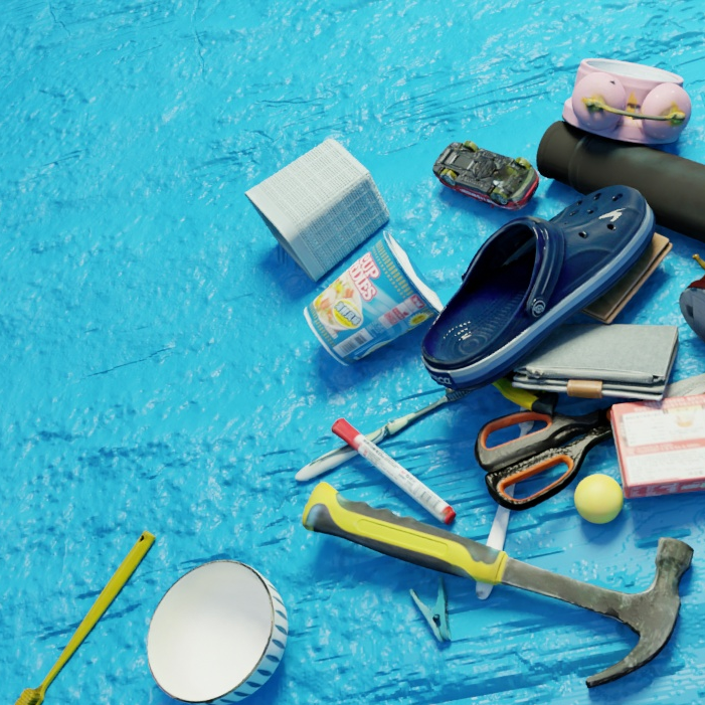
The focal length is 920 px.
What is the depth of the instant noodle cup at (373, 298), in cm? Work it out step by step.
Edges: (320, 342), (416, 271)
Real size: about 11.5 cm
Size in pixels = sqrt((416 - 320)^2 + (342 - 271)^2) = 119 px
Depth = focal length * real size / size in pixels = 920 * 11.5 / 119 = 88.9 cm
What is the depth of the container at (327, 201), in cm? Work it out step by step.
Edges: (275, 238), (370, 173)
Real size: about 12.0 cm
Size in pixels = sqrt((370 - 275)^2 + (238 - 173)^2) = 115 px
Depth = focal length * real size / size in pixels = 920 * 12.0 / 115 = 96.0 cm
